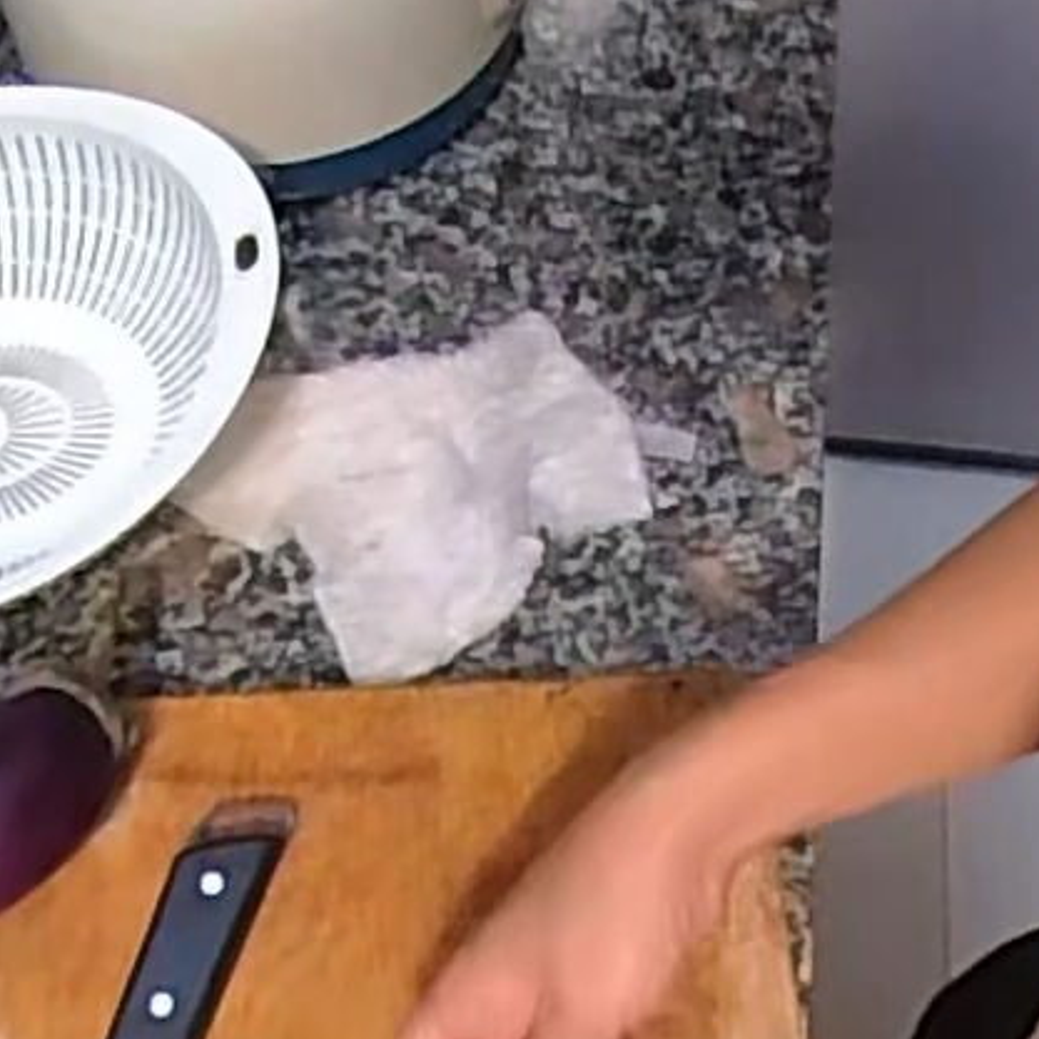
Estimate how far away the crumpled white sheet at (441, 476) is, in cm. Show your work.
Endpoints: (239, 547), (546, 318)
True span ≈ 15.4 cm
Span in the image = √((546 - 239)² + (547 - 318)²) = 383 px
Focal length ≈ 1570 px
Distance = focal length × true span / span in the image = 1570 × 15.4 / 383 = 63.1 cm
